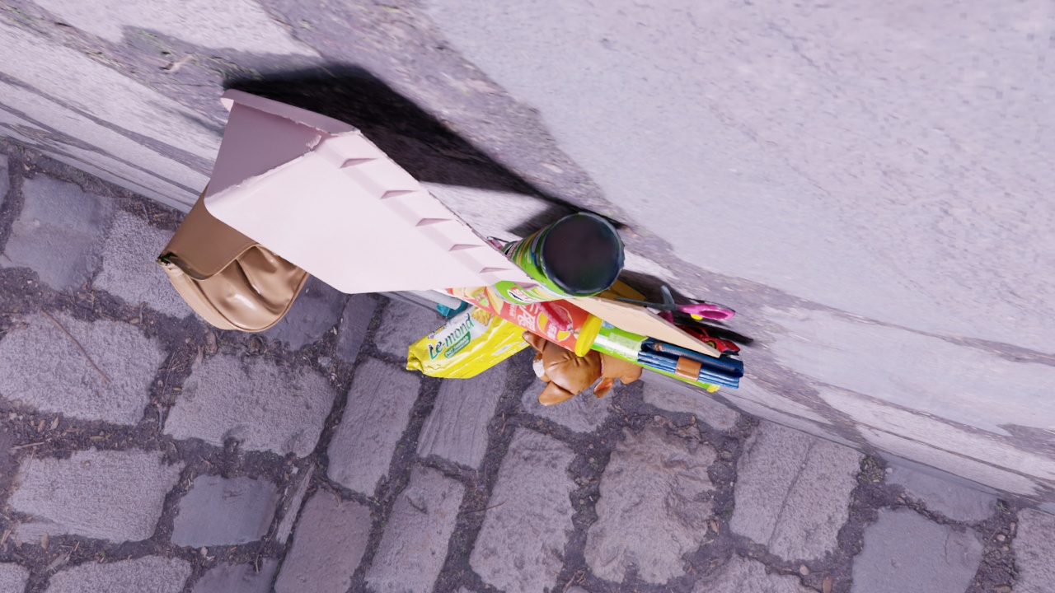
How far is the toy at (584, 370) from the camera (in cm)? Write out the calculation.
Edge pixels: (523, 335), (642, 369)
Actual size across the line of sight ≈ 19.5 cm
Size in the image = sqrt((642 - 523)^2 + (369 - 335)^2) = 124 px
Focal length ≈ 760 px
Distance from the camera = focal length * actual size / size in the image = 760 * 19.5 / 124 = 119.5 cm
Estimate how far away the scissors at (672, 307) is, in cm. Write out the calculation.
Edge pixels: (613, 299), (735, 313)
Actual size across the line of sight ≈ 13.7 cm
Size in the image = sqrt((735 - 613)^2 + (313 - 299)^2) = 123 px
Distance from the camera = focal length * actual size / size in the image = 760 * 13.7 / 123 = 84.7 cm
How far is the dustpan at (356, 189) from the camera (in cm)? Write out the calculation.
Edge pixels: (222, 103), (530, 282)
Actual size across the line of sight ≈ 29.6 cm
Size in the image = sqrt((530 - 222)^2 + (282 - 103)^2) = 356 px
Distance from the camera = focal length * actual size / size in the image = 760 * 29.6 / 356 = 63.2 cm
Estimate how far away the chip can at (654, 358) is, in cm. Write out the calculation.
Edge pixels: (597, 333), (738, 384)
Actual size across the line of sight ≈ 21.8 cm
Size in the image = sqrt((738 - 597)^2 + (384 - 333)^2) = 150 px
Distance from the camera = focal length * actual size / size in the image = 760 * 21.8 / 150 = 110.5 cm
